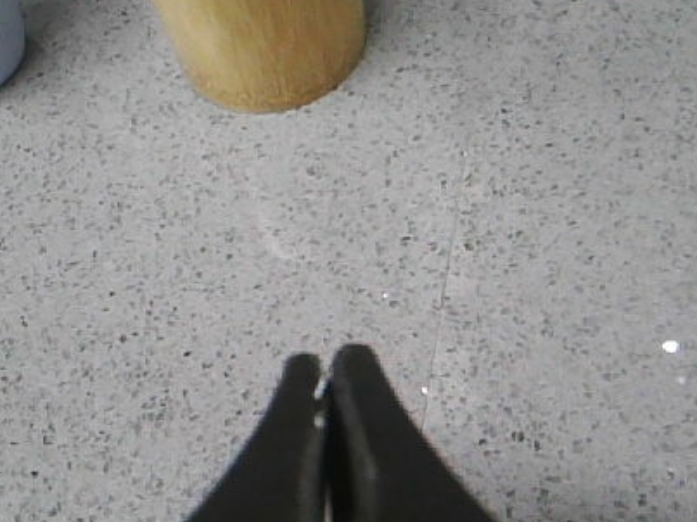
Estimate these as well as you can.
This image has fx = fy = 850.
1. How far into the scene is point (438, 6), counting from the camera?
34.9 cm
2. Who's farther from the camera here, point (225, 147) or point (277, 521)?
point (225, 147)
3. Could you estimate how far point (130, 426) is from the camera?
27.8 cm
4. What's the camera's distance to point (512, 398)?
27.1 cm
5. Quick one: depth of point (395, 337)?
28.3 cm
6. what depth is point (258, 436) at
9.0 cm
